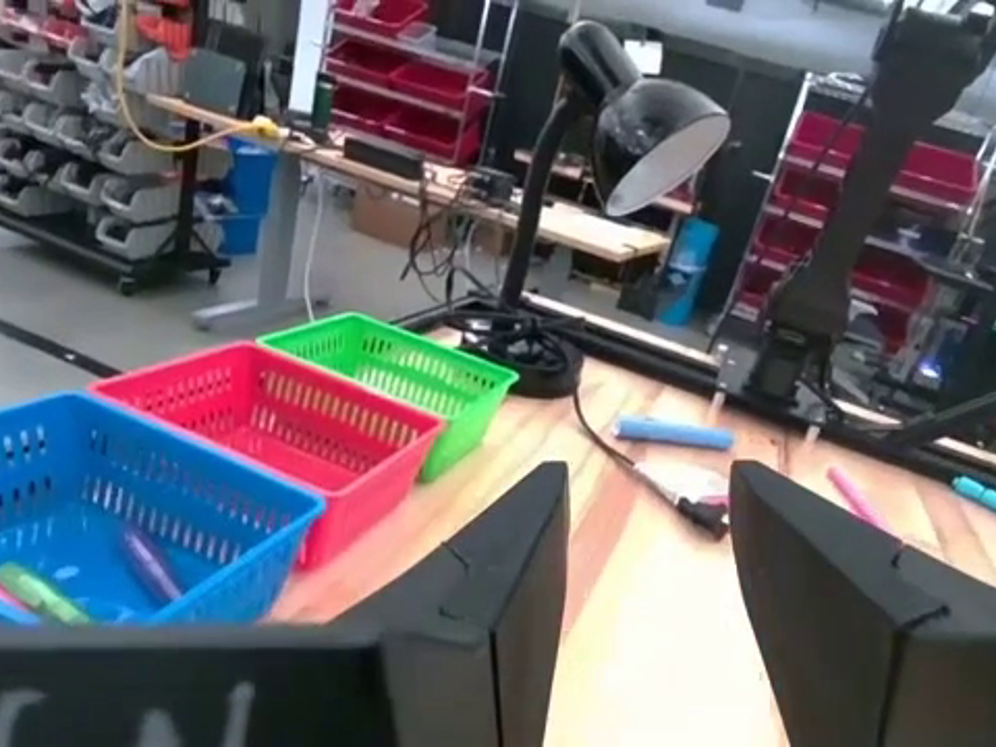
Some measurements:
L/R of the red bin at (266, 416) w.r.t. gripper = left
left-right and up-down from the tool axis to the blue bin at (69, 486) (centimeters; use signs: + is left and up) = (27.4, -10.9)
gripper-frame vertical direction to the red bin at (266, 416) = down
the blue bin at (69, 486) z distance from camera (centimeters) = 33.4
